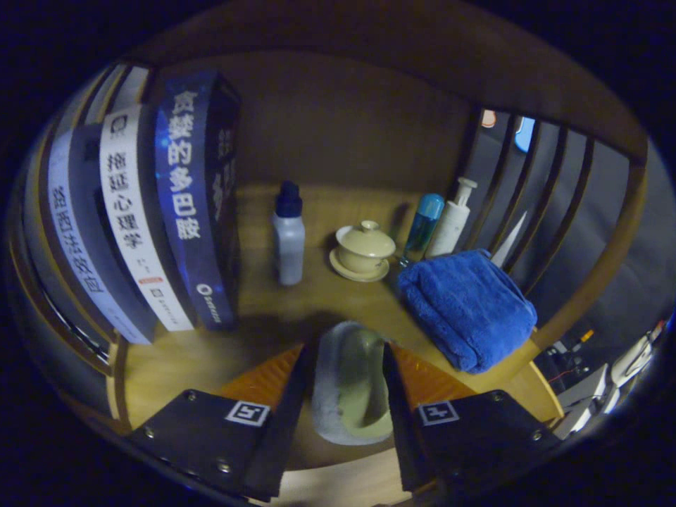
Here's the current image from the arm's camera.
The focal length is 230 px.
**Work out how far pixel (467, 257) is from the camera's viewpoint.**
12.2 inches.

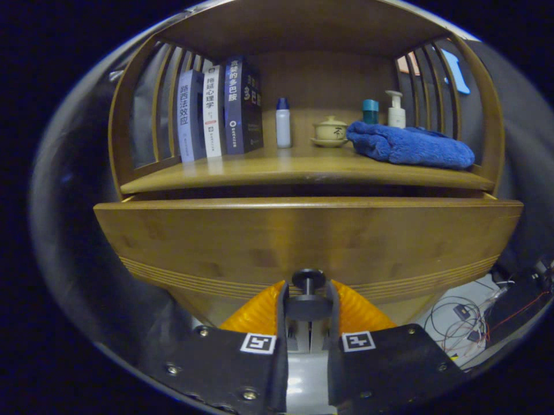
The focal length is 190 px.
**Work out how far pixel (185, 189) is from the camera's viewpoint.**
7.8 inches.

